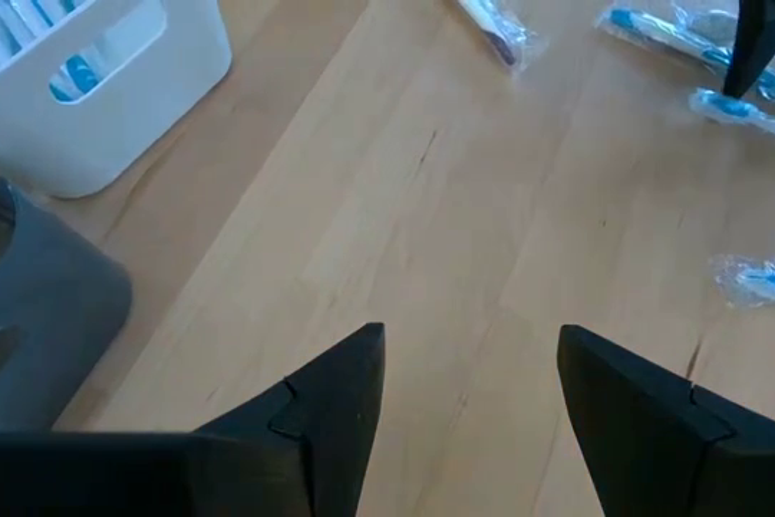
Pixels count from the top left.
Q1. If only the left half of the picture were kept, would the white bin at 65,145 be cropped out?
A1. no

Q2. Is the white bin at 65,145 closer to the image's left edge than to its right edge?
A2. yes

